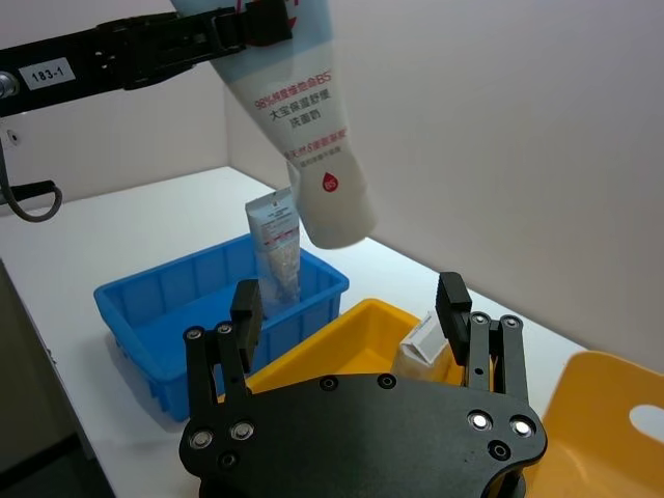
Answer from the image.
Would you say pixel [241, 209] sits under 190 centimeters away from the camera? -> Yes.
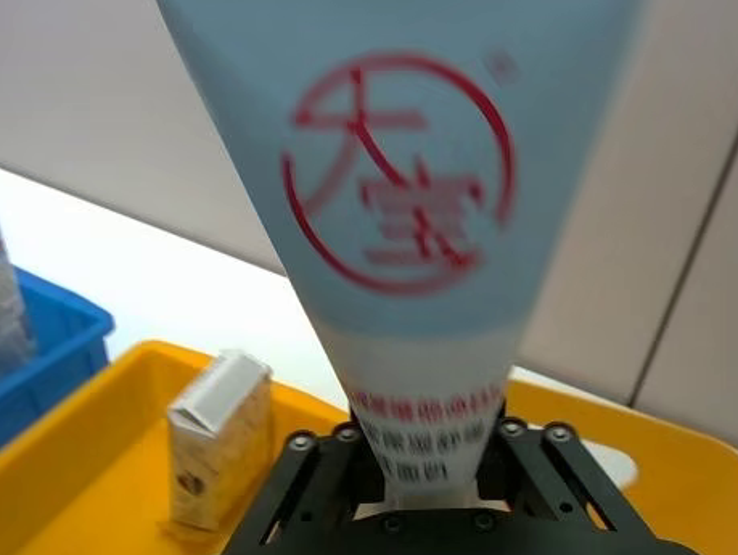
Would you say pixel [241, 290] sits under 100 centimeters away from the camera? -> Yes.
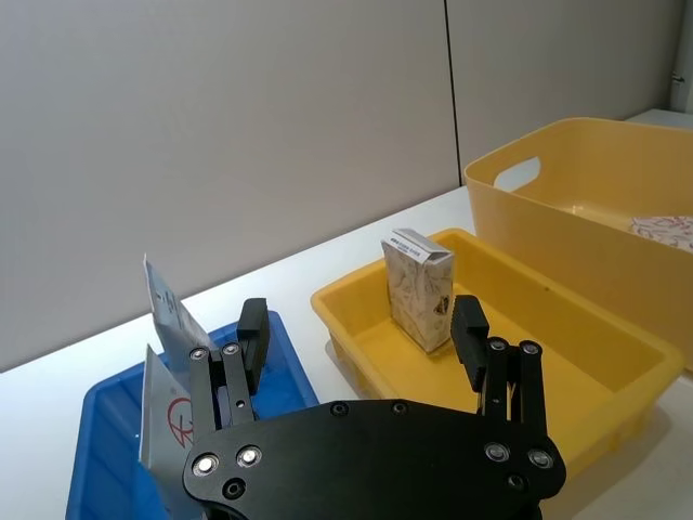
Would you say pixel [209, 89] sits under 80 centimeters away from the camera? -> Yes.
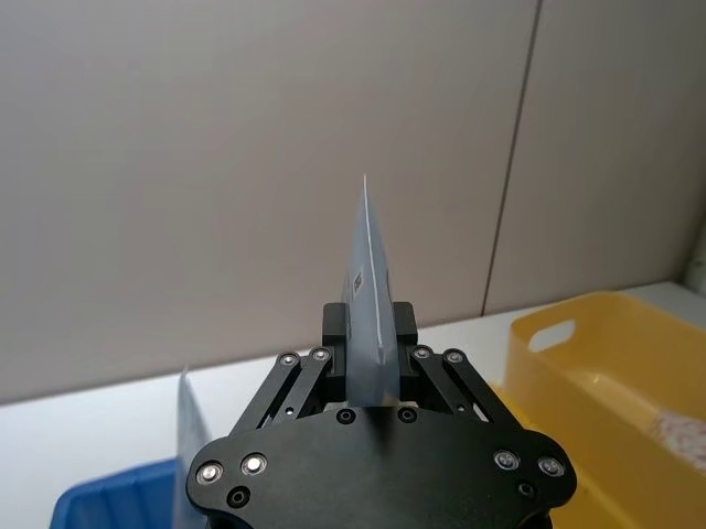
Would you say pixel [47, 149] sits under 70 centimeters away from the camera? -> Yes.
